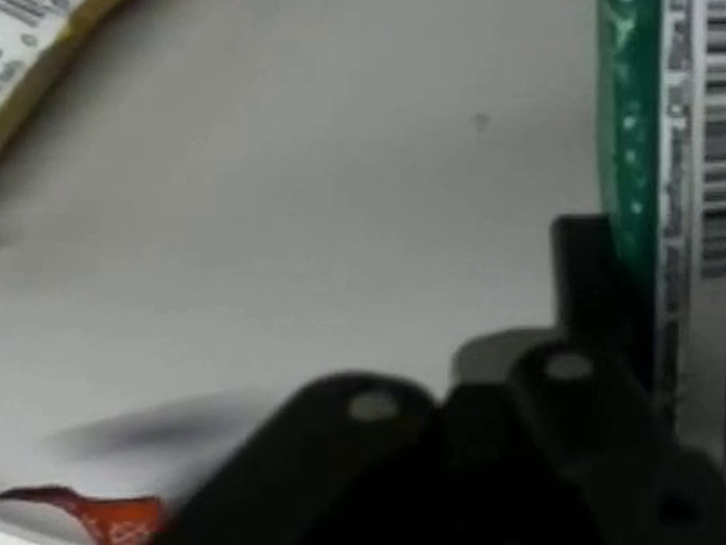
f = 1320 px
Prompt: Point <87, 382> is how far from point <703, 495>? In centimeters, please.
Response: about 20.2 cm

Prompt: Range to point <560, 17>? In centimeters, please.
Response: about 22.5 cm

Prompt: How far from point <310, 232> is point <234, 221>? In centimeters, please.
Response: about 1.5 cm

Prompt: Who's farther from the camera here, point <690, 500> or point <95, 381>?
Response: point <95, 381>

Prompt: distance from point <560, 17> to point <95, 381>? In centimeters, please.
Response: about 12.5 cm

Prompt: What's the depth to point <703, 495>? In centimeters, please.
Response: about 9.8 cm

Prompt: So how far away from us is point <234, 221> in this picture? In centimeters, please.
Response: about 25.7 cm

Prompt: Need depth of point <87, 382> from the camera. In centimeters, please.
Response: about 28.4 cm

